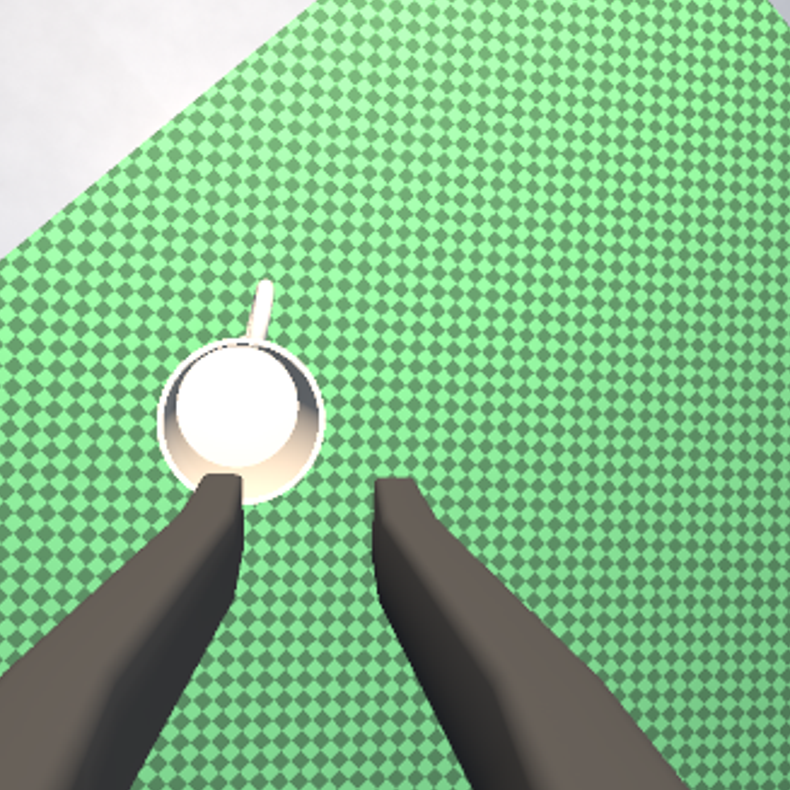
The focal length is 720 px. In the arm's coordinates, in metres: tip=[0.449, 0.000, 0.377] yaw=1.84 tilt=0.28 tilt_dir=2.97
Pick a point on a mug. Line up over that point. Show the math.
Mug: at (242, 411)
Going straight down, the gripper lands at: (247, 402)
Gap right in the picture: about -0.003 m
Gap up in the picture: about -0.006 m
Picture right, in the arm's axes = (cos(yaw), sin(yaw)) = (cos(1.84), sin(1.84)) = (-0.266, 0.964)
Picture up, in the arm's axes = (-sin(yaw), cos(yaw)) = (-0.964, -0.266)
Move = gap right * picture right + gap up * picture up = -0.003 * (-0.266, 0.964) + (-0.006) * (-0.964, -0.266) = (0.007, -0.001) m
New position = tip + move = (0.449, 0.000) + (0.007, -0.001) = (0.456, -0.001) m
Length of the move = sqrt(0.007^2 + (-0.001)^2) = 0.007 m
Lined up before moving (within 0.02 m)? 0.007 < 0.02, so yes
